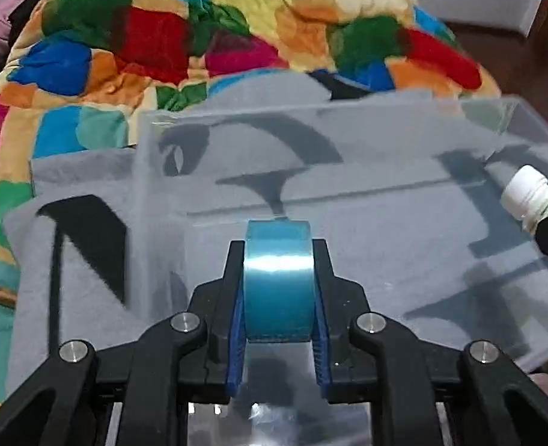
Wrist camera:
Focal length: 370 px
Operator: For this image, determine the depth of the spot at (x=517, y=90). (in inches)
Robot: roughly 59.1 in
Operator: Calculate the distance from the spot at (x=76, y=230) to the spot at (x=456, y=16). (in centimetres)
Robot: roughly 227.0 cm
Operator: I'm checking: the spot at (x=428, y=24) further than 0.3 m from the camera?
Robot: yes
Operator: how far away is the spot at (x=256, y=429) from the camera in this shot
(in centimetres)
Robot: roughly 15.6 cm
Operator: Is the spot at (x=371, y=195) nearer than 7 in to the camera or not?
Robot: no
